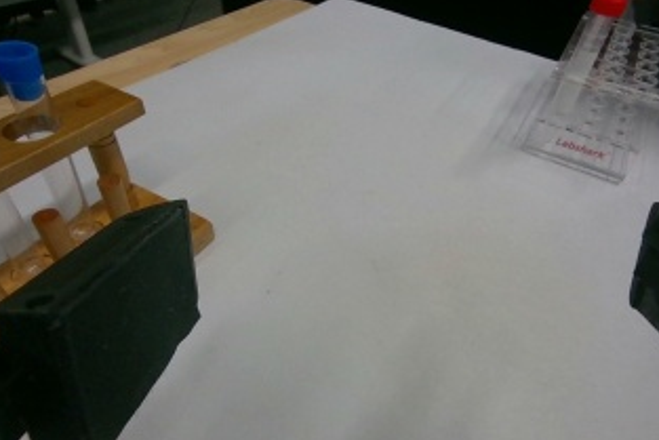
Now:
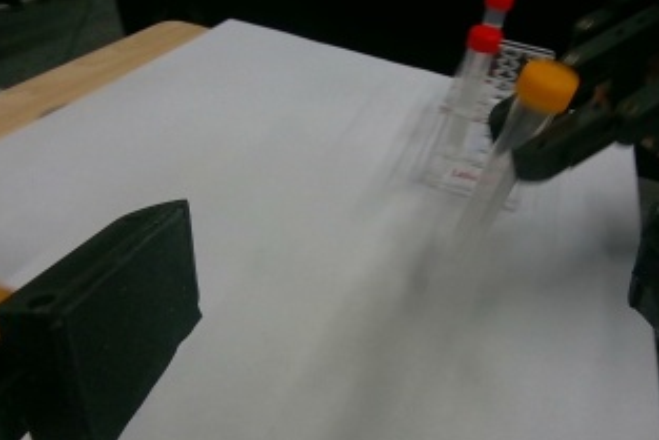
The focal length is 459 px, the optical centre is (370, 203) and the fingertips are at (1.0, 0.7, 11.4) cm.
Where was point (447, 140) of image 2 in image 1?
[554, 106]
